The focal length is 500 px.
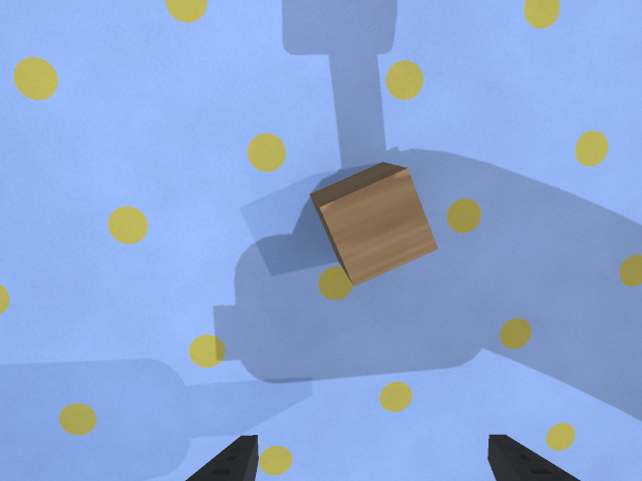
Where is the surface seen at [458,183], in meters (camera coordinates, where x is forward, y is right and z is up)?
(0.174, 0.048, 0.020)

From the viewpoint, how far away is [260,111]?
161mm

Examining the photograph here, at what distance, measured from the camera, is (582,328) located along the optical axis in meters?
0.193

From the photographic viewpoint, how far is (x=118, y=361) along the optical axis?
0.569 feet

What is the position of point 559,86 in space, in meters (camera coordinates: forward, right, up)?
(0.171, 0.081, 0.052)

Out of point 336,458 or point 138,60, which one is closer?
point 138,60

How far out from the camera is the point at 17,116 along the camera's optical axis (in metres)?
0.153

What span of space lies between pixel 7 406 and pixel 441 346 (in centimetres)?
15.3

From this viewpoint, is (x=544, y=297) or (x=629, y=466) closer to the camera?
(x=544, y=297)

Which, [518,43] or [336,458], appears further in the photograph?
[336,458]

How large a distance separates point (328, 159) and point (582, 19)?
9.6 cm

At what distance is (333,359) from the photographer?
18.3 cm

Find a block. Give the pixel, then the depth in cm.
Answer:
(374, 221), 14.4 cm

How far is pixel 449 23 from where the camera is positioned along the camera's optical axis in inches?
6.40

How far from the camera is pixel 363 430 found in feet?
0.625

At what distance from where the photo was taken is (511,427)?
198mm

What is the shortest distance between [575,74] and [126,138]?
0.491 feet

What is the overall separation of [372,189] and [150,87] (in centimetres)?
7.6
